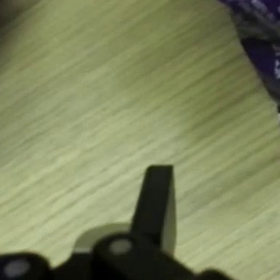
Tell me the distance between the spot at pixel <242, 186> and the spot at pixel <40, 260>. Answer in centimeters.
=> Approx. 9.9cm.
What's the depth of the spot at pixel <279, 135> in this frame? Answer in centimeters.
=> Approx. 18.7cm.
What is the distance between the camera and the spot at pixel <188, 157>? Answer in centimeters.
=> Approx. 19.5cm.
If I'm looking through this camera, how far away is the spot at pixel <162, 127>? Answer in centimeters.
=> Approx. 19.3cm.
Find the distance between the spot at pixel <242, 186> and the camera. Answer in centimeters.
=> Approx. 19.5cm.
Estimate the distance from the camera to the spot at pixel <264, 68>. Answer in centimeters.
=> Approx. 16.7cm.
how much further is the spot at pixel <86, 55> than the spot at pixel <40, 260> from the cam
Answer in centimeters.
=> Approx. 7.8cm.
